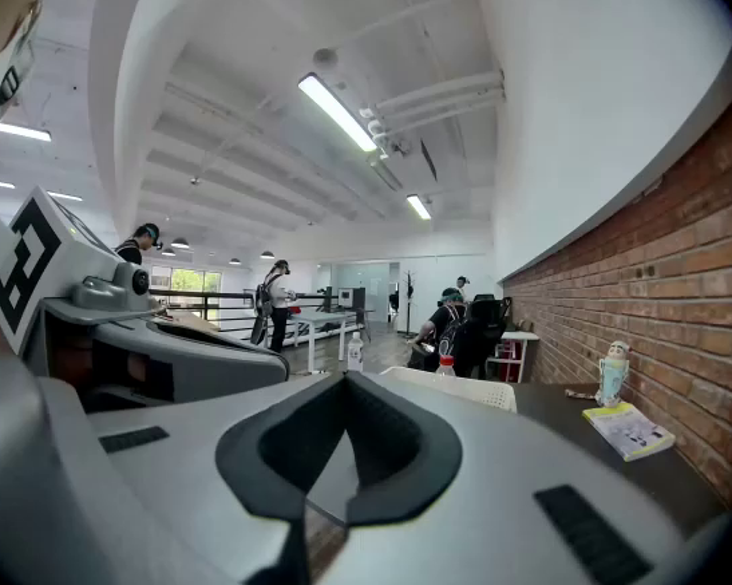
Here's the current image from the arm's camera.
depth from camera for the box @ <485, 392>
(Unit: centimetres)
=> 52
Which is nearer in depth, the point at <447, 242> or the point at <530, 234>?
=> point at <530, 234>
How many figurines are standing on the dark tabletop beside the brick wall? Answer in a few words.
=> Just one figurine
distance from camera to the point at <268, 121>, in centimetres?
=> 207
What is the distance between the camera and the point at <387, 354>, in centimetres?
=> 383
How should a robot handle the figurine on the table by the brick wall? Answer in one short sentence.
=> Grip it gently around the body and keep it upright so it doesn't tip over or get damaged.
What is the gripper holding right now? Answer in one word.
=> Nothing
